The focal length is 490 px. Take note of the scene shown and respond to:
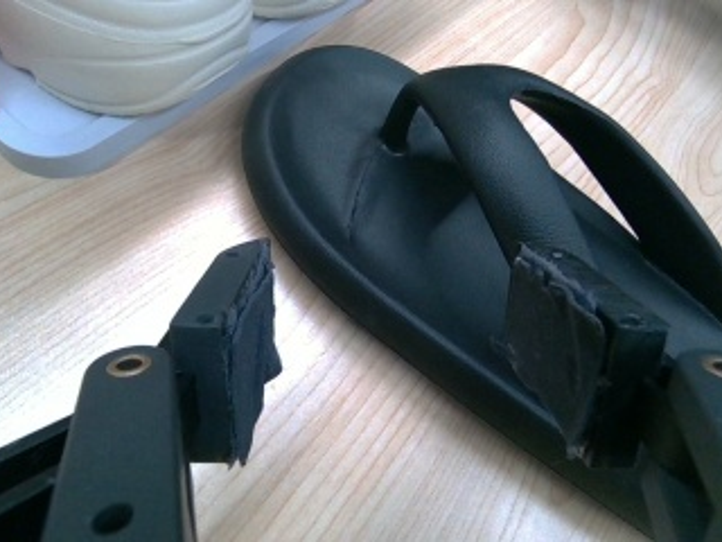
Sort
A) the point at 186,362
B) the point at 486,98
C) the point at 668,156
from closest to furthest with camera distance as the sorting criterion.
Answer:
the point at 186,362, the point at 486,98, the point at 668,156

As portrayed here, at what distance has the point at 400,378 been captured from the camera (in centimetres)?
17.7

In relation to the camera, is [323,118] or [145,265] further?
[323,118]

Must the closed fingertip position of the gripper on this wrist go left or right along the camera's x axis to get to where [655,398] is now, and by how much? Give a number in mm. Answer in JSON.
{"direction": "right", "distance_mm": 36}

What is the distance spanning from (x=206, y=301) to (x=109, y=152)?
130mm

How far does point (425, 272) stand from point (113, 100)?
0.128 metres

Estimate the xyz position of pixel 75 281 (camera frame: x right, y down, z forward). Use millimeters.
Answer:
(-95, 3, 159)

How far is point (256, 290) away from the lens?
0.089 meters

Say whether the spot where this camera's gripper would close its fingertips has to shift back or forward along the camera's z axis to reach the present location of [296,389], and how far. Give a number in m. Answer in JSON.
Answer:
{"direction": "forward", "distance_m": 0.053}

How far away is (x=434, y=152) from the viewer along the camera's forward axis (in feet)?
0.687

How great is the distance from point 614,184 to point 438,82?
85mm

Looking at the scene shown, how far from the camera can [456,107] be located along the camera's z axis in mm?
163

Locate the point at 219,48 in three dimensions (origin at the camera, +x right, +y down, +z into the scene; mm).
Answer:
(-50, -79, 172)

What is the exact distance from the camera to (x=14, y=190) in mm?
166

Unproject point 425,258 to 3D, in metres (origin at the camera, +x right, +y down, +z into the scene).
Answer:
(0.024, -0.005, 0.186)

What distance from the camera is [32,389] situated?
0.141m

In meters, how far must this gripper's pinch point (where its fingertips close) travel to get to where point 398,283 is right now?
0.060

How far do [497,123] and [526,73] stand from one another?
34 millimetres

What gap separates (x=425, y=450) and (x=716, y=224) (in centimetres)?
21.5

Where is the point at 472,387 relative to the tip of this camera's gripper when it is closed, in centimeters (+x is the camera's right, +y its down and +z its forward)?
(3.0, 3.6, 4.8)

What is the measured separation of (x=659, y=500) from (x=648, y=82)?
1.050ft

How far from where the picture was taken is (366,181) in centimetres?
19.2

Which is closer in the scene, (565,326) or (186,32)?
(565,326)

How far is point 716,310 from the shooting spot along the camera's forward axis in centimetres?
20.4

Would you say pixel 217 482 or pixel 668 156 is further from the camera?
pixel 668 156

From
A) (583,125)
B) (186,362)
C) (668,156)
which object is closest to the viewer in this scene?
(186,362)

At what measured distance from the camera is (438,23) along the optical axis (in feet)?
0.911
